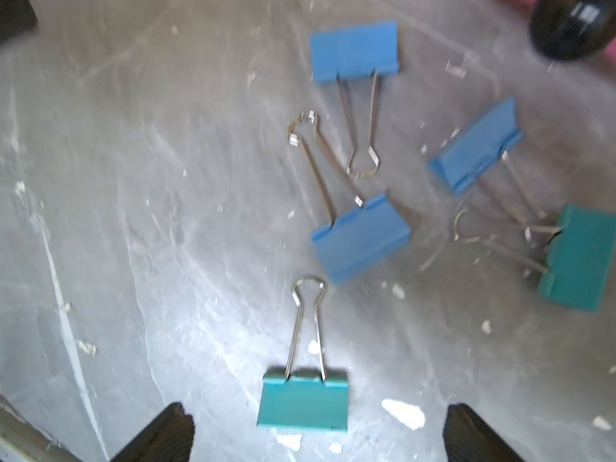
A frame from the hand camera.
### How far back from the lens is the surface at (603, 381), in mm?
Its depth is about 176 millimeters.

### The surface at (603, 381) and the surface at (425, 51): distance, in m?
roughly 0.211 meters

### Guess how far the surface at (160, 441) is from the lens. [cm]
That's 7.6 centimeters.

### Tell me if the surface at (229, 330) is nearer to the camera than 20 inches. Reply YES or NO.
YES

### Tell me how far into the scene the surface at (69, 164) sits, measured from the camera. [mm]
It's roughly 213 millimeters from the lens.

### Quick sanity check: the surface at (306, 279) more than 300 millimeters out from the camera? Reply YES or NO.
NO

